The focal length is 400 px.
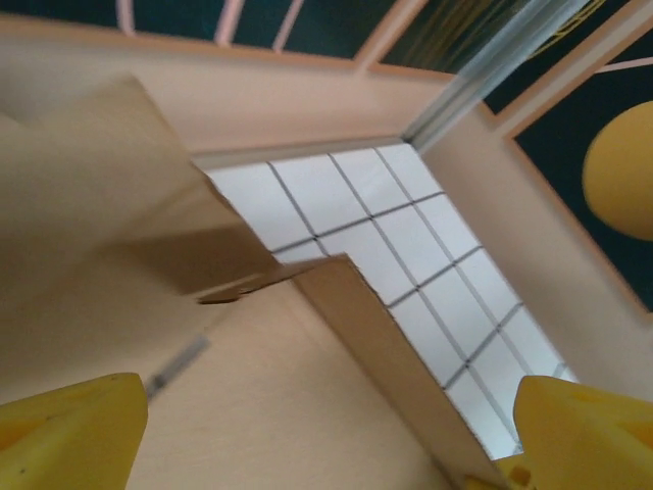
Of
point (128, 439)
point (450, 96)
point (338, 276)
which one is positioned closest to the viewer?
point (128, 439)

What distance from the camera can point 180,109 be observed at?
33.7cm

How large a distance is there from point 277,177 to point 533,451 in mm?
380

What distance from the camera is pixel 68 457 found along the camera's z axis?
6.4 cm

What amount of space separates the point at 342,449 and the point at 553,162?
533 mm

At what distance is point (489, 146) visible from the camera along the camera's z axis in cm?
62.9

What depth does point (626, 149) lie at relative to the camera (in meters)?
0.520

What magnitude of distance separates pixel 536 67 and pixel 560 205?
19.8 cm

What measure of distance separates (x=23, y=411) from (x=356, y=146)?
20.70 inches

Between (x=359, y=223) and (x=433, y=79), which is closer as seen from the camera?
(x=359, y=223)

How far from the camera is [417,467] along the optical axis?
0.242m

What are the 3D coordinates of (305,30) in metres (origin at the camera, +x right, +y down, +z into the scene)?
(-0.016, -0.183, 0.339)

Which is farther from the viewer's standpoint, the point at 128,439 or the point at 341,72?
the point at 341,72

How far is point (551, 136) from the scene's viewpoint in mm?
571

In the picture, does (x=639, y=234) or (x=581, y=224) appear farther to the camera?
(x=581, y=224)

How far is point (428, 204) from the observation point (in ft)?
1.909

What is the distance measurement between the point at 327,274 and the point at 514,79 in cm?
54.5

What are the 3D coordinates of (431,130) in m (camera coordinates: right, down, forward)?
(0.175, -0.193, 0.663)

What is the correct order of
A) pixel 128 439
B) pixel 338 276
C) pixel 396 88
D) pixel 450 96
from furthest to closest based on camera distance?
pixel 450 96 → pixel 396 88 → pixel 338 276 → pixel 128 439

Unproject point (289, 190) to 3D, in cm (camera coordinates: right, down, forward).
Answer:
(-3.8, -6.1, 43.2)

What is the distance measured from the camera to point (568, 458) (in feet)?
0.234

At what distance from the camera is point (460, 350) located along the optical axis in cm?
45.9

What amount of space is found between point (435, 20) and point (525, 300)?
0.438 m
